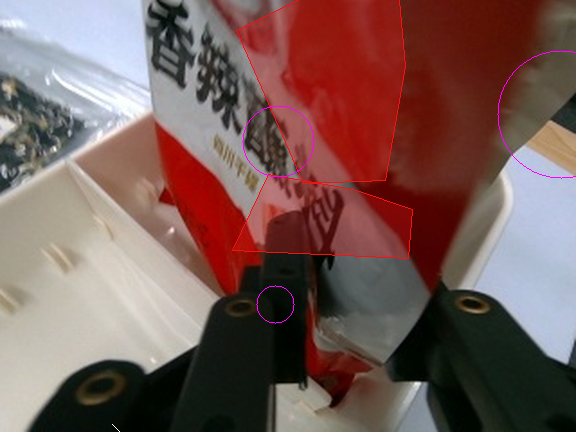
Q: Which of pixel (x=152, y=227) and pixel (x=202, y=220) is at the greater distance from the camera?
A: pixel (x=152, y=227)
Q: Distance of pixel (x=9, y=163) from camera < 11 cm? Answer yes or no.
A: no
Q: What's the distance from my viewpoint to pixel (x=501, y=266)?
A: 22.4 cm
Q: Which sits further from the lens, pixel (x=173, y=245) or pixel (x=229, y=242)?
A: pixel (x=173, y=245)
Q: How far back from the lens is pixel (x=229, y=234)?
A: 14.2 cm
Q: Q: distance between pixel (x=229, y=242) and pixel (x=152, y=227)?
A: 7.1 cm
